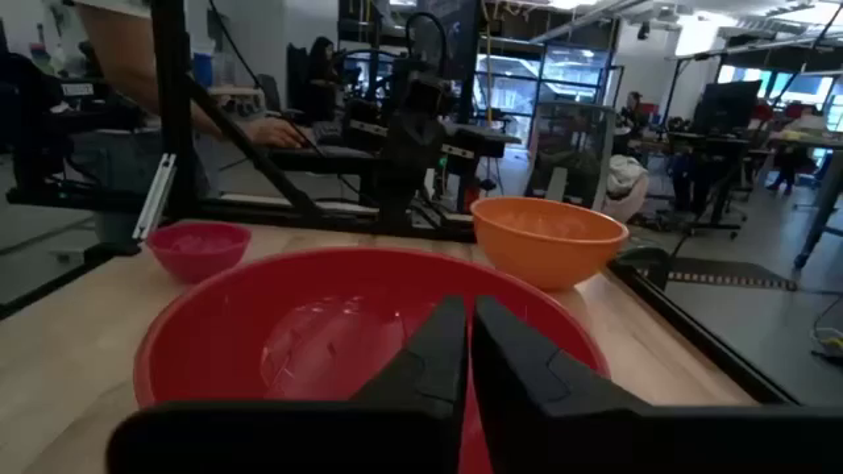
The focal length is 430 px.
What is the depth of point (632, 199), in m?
2.291
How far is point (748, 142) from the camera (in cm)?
345.5
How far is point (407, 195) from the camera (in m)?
0.747
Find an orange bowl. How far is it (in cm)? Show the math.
Pixel: (548, 241)
Endpoints: (476, 230), (610, 258)
Span in the image = sqrt((610 - 476)^2 + (258 - 230)^2) = 137 px
Actual span ≈ 17.4 cm
Distance = focal length * actual span / span in the image = 430 * 17.4 / 137 = 54.6 cm
